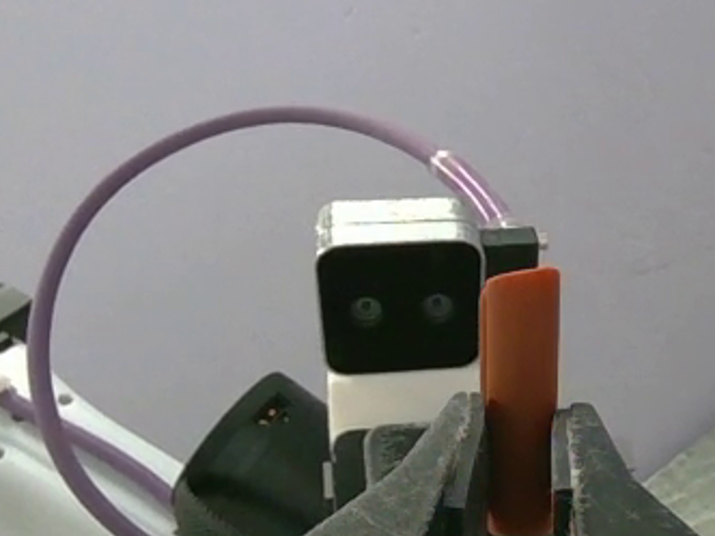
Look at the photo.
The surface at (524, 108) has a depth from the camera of 29.5 inches.
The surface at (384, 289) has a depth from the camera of 9.5 inches.
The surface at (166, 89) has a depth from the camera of 29.1 inches.
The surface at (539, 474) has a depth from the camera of 5.5 inches.
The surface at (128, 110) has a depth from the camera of 29.2 inches.
